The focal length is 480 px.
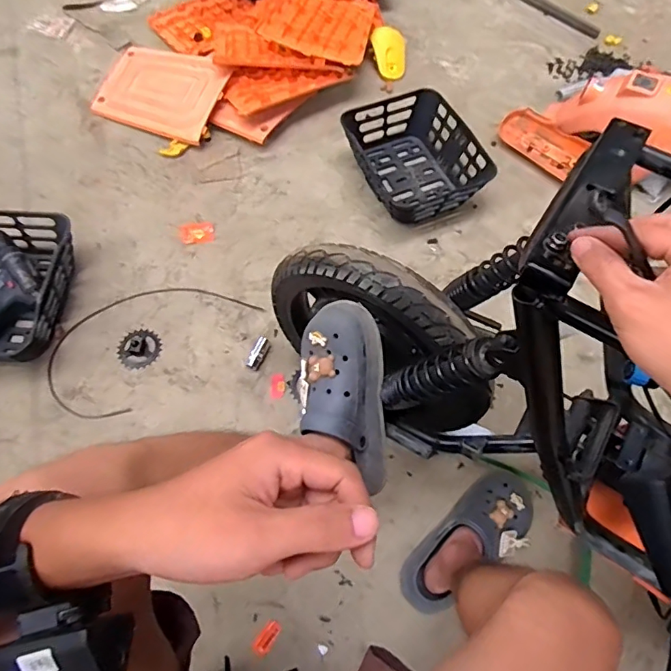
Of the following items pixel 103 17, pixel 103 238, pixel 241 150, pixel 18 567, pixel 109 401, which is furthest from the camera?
pixel 103 17

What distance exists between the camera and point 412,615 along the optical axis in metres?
0.789

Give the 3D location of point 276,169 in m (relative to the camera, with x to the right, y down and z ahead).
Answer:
(-0.147, -0.413, 1.205)

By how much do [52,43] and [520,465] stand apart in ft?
5.435

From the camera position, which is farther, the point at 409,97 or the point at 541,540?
the point at 409,97

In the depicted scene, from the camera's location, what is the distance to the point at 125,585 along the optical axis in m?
0.372

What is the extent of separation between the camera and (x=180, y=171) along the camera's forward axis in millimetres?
1214

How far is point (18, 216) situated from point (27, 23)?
77.7 centimetres

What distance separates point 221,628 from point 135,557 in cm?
67.7

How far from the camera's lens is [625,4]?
1.503 m

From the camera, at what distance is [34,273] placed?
1008 millimetres

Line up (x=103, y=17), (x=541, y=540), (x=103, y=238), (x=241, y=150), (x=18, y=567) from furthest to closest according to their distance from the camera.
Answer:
(x=103, y=17) → (x=241, y=150) → (x=103, y=238) → (x=541, y=540) → (x=18, y=567)

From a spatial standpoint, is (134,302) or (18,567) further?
(134,302)

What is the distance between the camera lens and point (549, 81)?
138.2cm

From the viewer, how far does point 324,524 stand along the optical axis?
0.732ft

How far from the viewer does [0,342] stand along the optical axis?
0.988m

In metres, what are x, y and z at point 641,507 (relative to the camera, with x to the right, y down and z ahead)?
(0.190, 0.107, 0.301)

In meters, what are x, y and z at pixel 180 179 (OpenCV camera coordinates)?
(-0.385, -0.387, 1.200)

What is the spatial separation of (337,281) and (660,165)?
14.51 inches

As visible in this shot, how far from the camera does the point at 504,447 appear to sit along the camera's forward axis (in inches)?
25.89

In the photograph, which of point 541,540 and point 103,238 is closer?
point 541,540

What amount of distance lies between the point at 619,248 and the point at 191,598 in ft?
2.651

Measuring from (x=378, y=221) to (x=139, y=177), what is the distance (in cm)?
60.8
